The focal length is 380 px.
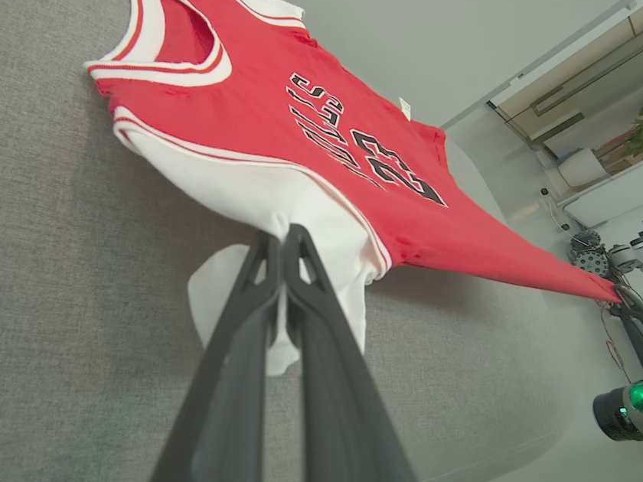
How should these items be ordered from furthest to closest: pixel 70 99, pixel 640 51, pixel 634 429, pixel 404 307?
pixel 640 51
pixel 634 429
pixel 404 307
pixel 70 99

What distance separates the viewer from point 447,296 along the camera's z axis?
0.36m

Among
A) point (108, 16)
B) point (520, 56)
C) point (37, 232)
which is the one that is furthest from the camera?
point (520, 56)

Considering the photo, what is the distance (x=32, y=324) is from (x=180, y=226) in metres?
0.08

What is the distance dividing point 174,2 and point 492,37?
73.6 cm

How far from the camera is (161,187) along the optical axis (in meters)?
0.18

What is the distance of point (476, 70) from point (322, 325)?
3.034ft

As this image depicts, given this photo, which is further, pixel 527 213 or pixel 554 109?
pixel 554 109

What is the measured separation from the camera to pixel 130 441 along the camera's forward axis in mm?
144

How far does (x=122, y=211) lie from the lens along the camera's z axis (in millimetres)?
161

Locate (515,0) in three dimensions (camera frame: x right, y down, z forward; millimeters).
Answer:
(365, -454, 712)

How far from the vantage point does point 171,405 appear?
158mm

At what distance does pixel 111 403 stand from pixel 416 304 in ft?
0.78

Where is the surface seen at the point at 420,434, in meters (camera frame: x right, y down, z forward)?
(0.069, 0.137, 0.283)

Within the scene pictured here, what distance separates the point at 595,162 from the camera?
360.8 centimetres

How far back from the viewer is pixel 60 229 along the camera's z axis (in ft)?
0.46

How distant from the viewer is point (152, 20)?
8.71 inches

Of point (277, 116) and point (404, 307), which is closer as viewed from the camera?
point (277, 116)

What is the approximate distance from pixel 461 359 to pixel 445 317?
3.9 centimetres

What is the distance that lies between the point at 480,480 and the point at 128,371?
0.34 meters

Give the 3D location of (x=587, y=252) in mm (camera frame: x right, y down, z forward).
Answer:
(1662, 69, 2555)

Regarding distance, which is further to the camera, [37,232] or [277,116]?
[277,116]

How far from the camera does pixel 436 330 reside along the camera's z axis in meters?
0.33
